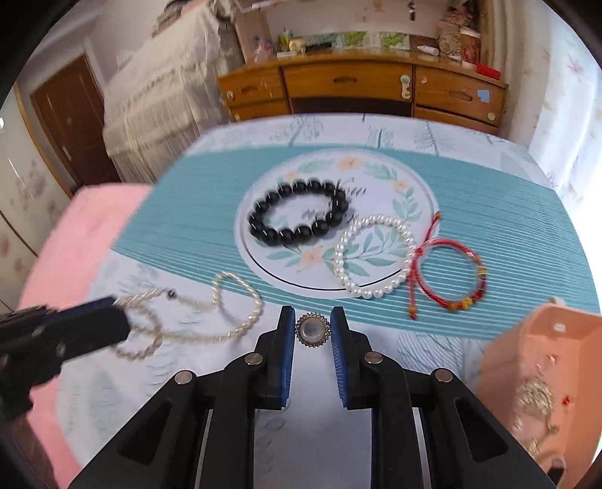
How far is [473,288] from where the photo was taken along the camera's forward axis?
0.480 feet

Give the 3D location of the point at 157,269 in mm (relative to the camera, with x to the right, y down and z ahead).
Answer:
(-169, 12, 214)

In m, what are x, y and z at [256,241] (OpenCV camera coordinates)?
(-0.051, -0.016, 0.210)

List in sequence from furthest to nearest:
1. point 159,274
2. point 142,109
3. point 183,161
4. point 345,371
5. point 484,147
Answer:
point 142,109 > point 183,161 > point 484,147 > point 159,274 > point 345,371

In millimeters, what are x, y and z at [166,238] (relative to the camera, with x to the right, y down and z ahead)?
(-176, -25, 241)

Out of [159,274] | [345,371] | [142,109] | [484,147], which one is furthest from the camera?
[142,109]

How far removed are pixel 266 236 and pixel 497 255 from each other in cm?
21.0

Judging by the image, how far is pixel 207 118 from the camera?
2.988 feet

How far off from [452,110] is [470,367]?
2.788ft

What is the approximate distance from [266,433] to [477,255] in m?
0.206

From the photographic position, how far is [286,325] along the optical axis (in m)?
0.099

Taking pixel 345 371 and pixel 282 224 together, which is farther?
pixel 282 224

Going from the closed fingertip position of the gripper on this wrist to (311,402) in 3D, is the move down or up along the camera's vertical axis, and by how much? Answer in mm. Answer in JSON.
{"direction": "down", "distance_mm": 54}

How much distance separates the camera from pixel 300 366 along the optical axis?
5.53 inches

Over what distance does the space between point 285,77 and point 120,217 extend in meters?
0.796

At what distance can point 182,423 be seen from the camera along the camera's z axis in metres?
0.045

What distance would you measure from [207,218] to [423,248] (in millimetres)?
227

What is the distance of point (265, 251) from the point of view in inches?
7.91

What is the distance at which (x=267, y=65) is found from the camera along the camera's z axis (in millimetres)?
672

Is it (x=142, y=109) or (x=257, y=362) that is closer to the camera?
(x=257, y=362)

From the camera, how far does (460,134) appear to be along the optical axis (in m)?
0.277

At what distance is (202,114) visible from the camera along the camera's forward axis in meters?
0.883

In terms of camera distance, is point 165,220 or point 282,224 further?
point 165,220

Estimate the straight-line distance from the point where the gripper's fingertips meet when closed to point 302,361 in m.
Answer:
0.035

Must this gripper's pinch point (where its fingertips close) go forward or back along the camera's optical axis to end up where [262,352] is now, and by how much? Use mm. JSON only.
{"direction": "back", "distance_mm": 45}

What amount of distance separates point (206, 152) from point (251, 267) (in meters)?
0.297

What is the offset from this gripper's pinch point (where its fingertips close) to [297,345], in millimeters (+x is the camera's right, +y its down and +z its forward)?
(-10, 22, 20)
